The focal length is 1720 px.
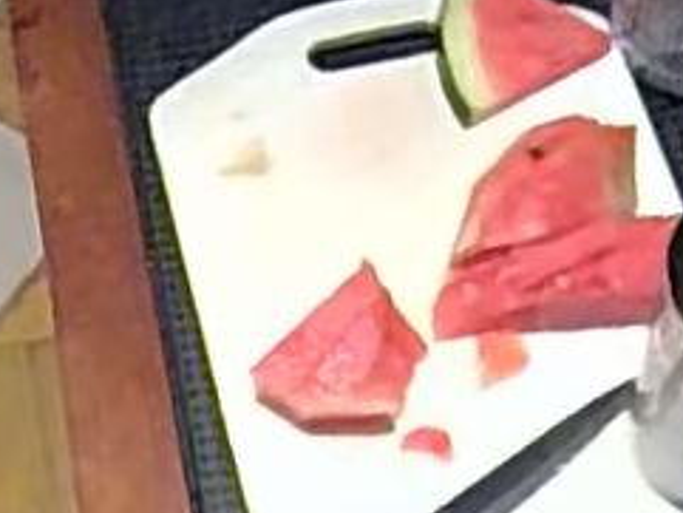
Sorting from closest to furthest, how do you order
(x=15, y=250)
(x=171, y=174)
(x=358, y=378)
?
1. (x=358, y=378)
2. (x=171, y=174)
3. (x=15, y=250)

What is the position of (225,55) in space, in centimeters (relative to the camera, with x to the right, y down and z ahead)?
(-5.1, -8.8, 76.5)

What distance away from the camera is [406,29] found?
2.546 feet

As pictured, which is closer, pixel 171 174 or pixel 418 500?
pixel 418 500

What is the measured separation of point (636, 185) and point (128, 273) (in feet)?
0.700

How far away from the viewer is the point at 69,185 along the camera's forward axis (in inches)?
29.34

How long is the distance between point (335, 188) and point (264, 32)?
84 millimetres

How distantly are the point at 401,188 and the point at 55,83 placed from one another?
15.9 cm

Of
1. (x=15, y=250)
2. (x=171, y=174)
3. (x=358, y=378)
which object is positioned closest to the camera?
(x=358, y=378)

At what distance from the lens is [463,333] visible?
69.3 centimetres

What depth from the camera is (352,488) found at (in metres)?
0.668

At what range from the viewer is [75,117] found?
75.4cm

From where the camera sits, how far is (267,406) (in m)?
0.671

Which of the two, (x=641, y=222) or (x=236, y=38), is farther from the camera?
(x=236, y=38)

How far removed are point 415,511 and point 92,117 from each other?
22.9cm

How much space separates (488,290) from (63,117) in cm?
20.6

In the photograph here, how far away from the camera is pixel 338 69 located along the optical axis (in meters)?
0.767

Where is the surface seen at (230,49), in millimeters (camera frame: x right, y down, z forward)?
(-49, -91, 765)

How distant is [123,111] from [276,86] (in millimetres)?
68

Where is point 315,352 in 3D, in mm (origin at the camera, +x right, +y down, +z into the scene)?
(-10, 37, 663)

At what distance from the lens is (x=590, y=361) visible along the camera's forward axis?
27.52 inches

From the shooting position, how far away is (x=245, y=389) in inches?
26.56
